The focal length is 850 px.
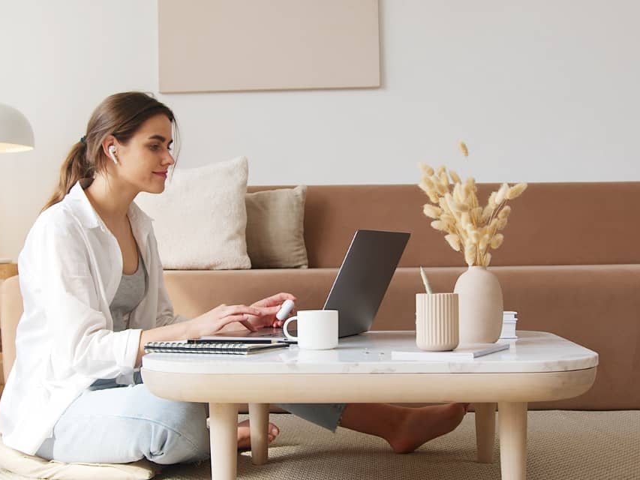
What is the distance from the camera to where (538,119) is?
12.0 feet

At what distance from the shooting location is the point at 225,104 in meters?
3.75

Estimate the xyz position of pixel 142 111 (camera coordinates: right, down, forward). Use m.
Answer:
(-0.41, -0.30, 2.00)

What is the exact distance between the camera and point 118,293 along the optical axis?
81.0 inches

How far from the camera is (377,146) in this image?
3720 millimetres

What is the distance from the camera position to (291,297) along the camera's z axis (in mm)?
1894

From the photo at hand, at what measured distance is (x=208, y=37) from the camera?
12.2ft

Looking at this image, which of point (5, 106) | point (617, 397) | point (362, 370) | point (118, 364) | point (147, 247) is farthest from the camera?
point (5, 106)

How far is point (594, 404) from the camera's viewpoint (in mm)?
2749

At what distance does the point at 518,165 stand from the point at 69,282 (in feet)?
7.86

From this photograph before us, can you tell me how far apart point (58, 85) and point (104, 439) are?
2.41m

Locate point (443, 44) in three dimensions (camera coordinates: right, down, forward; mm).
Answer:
(537, -852, 3709)

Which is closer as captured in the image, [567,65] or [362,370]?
[362,370]

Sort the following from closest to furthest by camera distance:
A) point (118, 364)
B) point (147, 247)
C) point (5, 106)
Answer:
point (118, 364), point (147, 247), point (5, 106)

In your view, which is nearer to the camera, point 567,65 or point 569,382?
point 569,382

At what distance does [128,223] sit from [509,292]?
1.29m

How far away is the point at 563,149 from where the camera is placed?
3.66 metres

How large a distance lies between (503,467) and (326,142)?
2442mm

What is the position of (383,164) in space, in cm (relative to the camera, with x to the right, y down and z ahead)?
(28, -33, 371)

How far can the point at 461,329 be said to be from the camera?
1.67 meters

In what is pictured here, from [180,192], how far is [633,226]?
1.81 meters

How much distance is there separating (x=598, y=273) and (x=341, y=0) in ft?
5.52
